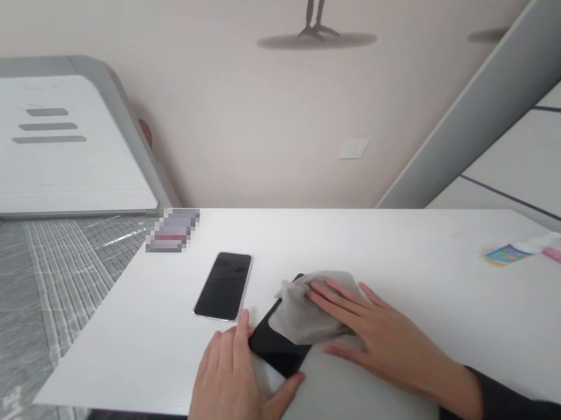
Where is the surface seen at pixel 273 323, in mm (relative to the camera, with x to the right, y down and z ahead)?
(-12, 215, 266)

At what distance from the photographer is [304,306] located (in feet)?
0.934

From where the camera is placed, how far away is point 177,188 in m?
0.736

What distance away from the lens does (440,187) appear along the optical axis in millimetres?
821

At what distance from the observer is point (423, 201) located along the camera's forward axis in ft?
2.856

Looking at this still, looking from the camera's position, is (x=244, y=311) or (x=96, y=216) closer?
(x=244, y=311)

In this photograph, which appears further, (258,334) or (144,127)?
(144,127)

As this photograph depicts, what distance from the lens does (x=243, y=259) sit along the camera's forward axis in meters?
0.355

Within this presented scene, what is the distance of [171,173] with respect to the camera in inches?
27.56

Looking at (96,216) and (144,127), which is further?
(96,216)

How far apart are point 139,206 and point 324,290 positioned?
71.7 centimetres

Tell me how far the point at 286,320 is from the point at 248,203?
2.200ft

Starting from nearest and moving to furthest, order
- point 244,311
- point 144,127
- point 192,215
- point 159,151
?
point 244,311
point 192,215
point 144,127
point 159,151

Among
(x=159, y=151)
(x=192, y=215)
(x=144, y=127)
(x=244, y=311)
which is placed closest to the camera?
(x=244, y=311)

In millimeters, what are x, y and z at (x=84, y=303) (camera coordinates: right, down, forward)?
(-505, 320, 400)

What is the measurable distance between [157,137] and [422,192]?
1.048 m

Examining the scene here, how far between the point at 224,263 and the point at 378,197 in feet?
2.817

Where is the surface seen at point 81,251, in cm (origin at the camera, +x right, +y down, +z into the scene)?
(-66.8, 18.4, 52.7)

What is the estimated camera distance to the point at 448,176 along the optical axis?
788 millimetres

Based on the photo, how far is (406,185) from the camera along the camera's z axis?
900 millimetres

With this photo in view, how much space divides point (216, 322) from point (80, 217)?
852 millimetres

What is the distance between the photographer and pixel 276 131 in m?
0.745

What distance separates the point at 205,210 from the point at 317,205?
0.588 metres
